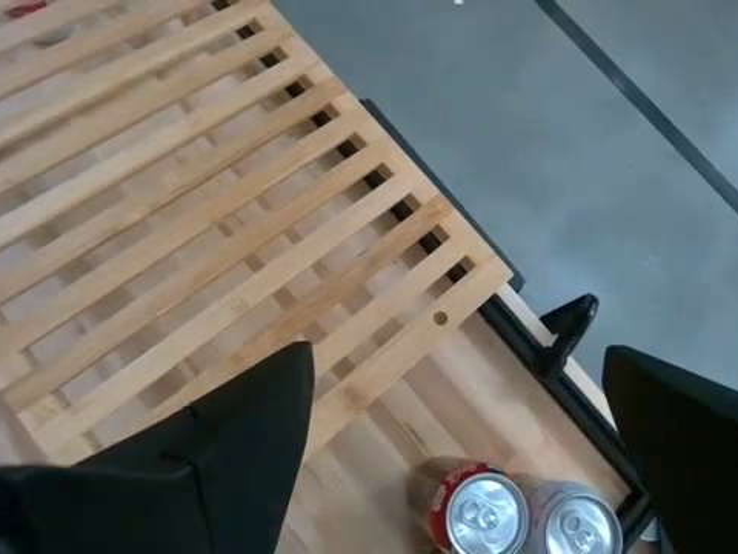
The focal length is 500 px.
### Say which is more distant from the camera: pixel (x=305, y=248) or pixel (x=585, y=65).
Pixel (x=585, y=65)

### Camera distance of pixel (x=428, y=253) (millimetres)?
347 millimetres

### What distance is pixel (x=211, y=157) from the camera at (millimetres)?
314 millimetres

